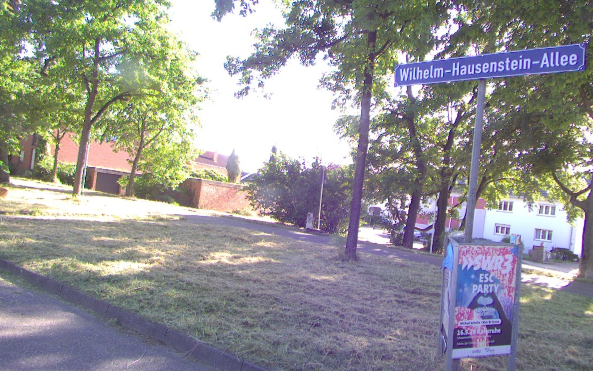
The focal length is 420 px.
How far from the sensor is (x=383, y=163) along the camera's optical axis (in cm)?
2691

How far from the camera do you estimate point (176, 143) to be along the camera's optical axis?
31.4 metres

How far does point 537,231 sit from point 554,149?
34387 mm

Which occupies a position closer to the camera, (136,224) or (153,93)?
(136,224)

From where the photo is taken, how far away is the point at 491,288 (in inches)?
131

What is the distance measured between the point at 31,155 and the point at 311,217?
34987mm

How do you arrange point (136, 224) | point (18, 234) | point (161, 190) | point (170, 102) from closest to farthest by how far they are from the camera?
1. point (18, 234)
2. point (136, 224)
3. point (170, 102)
4. point (161, 190)

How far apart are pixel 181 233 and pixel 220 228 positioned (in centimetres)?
320

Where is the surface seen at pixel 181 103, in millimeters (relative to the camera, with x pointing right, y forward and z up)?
(-5204, 19738, 3546)

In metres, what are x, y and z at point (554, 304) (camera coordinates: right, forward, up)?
(4.96, 7.85, -2.20)

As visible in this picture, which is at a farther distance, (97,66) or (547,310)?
(97,66)

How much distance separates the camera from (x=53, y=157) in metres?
35.2

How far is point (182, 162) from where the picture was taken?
31.7 m

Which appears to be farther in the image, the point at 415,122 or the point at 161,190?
the point at 161,190

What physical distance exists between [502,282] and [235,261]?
573 cm

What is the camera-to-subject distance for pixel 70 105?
21318mm

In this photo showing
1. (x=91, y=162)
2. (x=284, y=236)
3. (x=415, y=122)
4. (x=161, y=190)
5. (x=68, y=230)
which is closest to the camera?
(x=68, y=230)

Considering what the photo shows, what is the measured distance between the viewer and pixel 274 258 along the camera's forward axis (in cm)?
930

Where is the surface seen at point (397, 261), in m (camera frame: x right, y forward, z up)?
(2.88, 11.87, -2.07)

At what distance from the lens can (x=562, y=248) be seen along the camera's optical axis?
4309cm

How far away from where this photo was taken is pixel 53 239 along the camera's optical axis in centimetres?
847

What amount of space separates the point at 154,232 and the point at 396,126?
1748cm

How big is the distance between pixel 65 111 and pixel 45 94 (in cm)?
127
